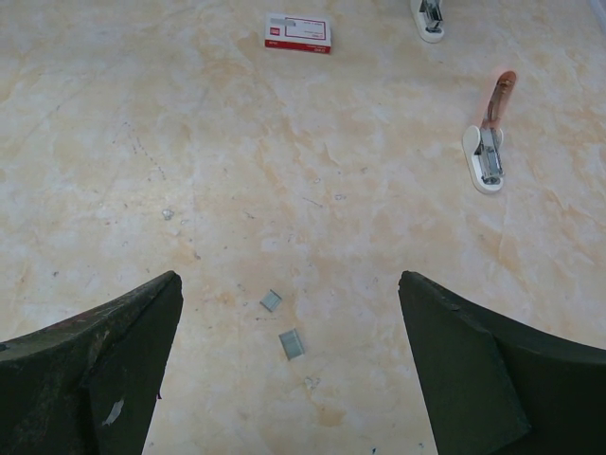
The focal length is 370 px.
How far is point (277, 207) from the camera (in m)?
0.316
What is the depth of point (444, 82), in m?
0.400
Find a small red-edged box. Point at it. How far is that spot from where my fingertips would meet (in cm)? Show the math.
Where the fingertips would meet: at (293, 281), depth ~ 14.9 cm
Small red-edged box: at (295, 32), depth ~ 37.9 cm
Ahead = object depth - fingertip depth = 37.9 - 14.9 = 23.0 cm
Right of the fingertips ~ -0.3 cm
Down from the fingertips ~ -22.3 cm
Total distance = sqrt(ahead**2 + right**2 + down**2) = sqrt(23.0**2 + (-0.3)**2 + (-22.3)**2) = 32.0 cm
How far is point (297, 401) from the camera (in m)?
0.262
